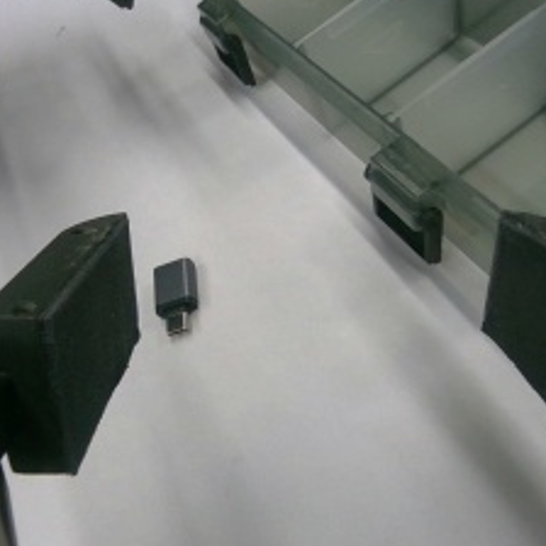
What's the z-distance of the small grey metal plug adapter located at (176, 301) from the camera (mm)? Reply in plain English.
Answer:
In this image, the depth of the small grey metal plug adapter located at (176, 301) is roughly 180 millimetres.
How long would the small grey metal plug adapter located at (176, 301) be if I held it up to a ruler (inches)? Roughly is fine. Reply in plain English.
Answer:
Along its longest axis, the small grey metal plug adapter located at (176, 301) measures 1 inch.
